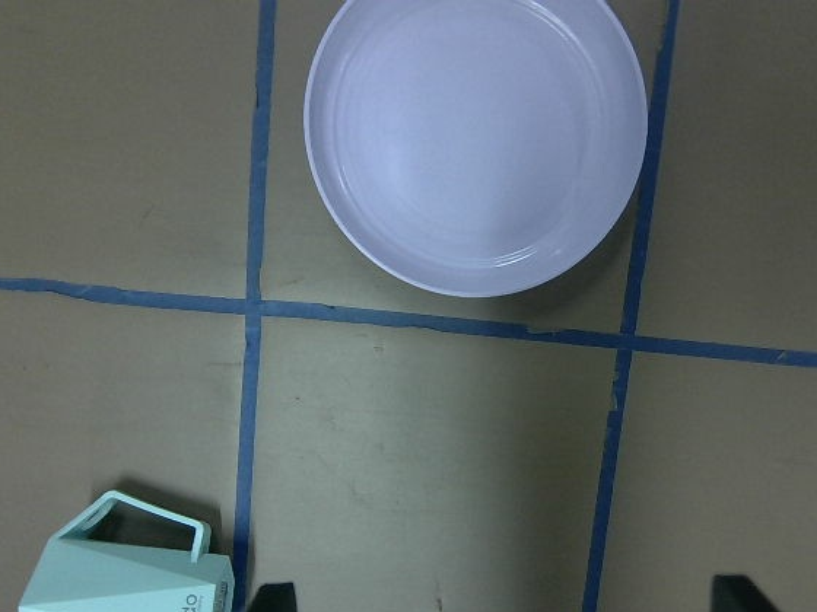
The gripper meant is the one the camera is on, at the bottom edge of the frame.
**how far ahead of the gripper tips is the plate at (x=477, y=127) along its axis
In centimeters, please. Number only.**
27.6

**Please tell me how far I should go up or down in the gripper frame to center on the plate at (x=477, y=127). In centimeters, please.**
up by 16.6

